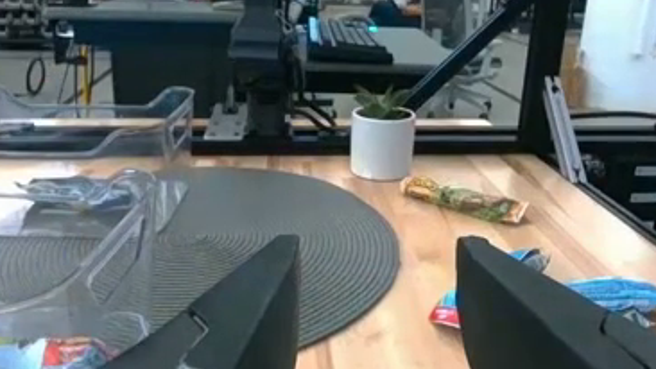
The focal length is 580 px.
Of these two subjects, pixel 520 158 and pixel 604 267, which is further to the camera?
pixel 520 158

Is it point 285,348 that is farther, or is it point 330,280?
point 330,280

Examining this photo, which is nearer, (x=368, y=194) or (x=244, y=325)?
(x=244, y=325)

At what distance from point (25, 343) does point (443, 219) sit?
0.30m

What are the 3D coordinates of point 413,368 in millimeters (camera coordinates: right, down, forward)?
(46, 98, 315)

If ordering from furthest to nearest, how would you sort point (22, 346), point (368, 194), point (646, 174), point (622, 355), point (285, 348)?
1. point (646, 174)
2. point (368, 194)
3. point (22, 346)
4. point (285, 348)
5. point (622, 355)

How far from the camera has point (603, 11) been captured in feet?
10.76

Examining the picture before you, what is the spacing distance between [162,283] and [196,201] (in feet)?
0.37

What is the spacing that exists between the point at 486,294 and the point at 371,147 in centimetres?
48.1

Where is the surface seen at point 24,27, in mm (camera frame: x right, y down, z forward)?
(-1848, -954, 3460)

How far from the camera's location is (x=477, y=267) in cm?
9.3

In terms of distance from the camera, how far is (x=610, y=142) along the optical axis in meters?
0.65

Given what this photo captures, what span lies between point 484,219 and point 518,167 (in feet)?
0.40

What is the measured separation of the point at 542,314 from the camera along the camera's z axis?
0.244 ft

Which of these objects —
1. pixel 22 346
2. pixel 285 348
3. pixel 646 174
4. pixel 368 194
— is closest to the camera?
pixel 285 348

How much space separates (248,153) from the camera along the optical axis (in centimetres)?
63.0

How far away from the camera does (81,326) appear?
1.091 feet

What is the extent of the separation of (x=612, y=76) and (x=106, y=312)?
11.541 ft

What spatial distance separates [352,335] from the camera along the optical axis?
33.5 cm

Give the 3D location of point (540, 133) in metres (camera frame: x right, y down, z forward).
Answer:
(0.239, -0.058, 0.652)

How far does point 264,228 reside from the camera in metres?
0.44

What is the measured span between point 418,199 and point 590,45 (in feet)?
10.95

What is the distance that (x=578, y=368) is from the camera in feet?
0.21
